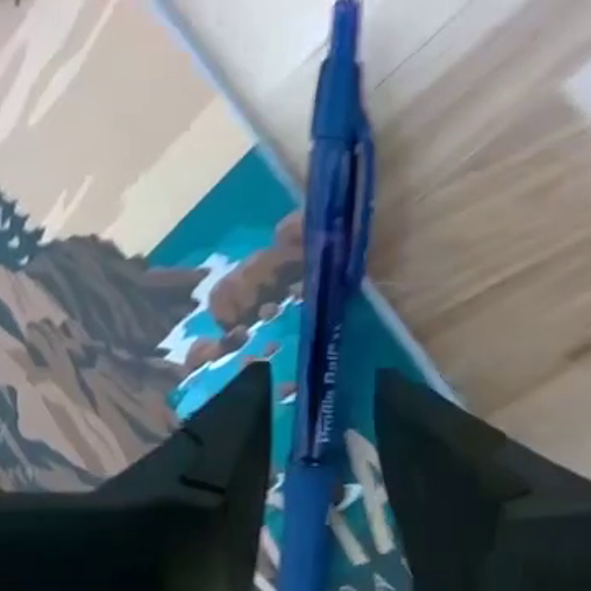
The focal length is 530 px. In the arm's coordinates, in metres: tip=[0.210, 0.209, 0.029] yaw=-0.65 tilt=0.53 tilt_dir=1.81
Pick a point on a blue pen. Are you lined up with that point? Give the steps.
Blue pen: pixel (329, 281)
Going straight down, the gripper lands at: (340, 383)
Error right in the image ~ -0.002 m
Error up in the image ~ 0.024 m
Image right, in the arm's axes = (cos(yaw), sin(yaw)) = (cos(-0.65), sin(-0.65)) = (0.796, -0.605)
Image up, in the arm's axes = (-sin(yaw), cos(yaw)) = (0.605, 0.796)
Move = error right * image right + error up * image up = -0.002 * (0.796, -0.605) + 0.024 * (0.605, 0.796) = (0.013, 0.020) m
Goal = tip + move = (0.210, 0.209) + (0.013, 0.020) = (0.223, 0.229) m
Distance to move = sqrt(0.013**2 + 0.020**2) = 0.024 m
Lined up (within 0.02 m)? 0.024 >= 0.02, so no
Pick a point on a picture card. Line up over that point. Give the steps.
Picture card: pixel (40, 296)
Going straight down, the gripper lands at: (340, 383)
Error right in the image ~ -0.114 m
Error up in the image ~ 0.019 m
Image right, in the arm's axes = (cos(yaw), sin(yaw)) = (cos(-0.65), sin(-0.65)) = (0.796, -0.605)
Image up, in the arm's axes = (-sin(yaw), cos(yaw)) = (0.605, 0.796)
Move = error right * image right + error up * image up = -0.114 * (0.796, -0.605) + 0.019 * (0.605, 0.796) = (-0.079, 0.084) m
Goal = tip + move = (0.210, 0.209) + (-0.079, 0.084) = (0.131, 0.293) m
Distance to move = sqrt((-0.079)**2 + 0.084**2) = 0.115 m
Lined up before moving (within 0.02 m)? 0.115 >= 0.02, so no
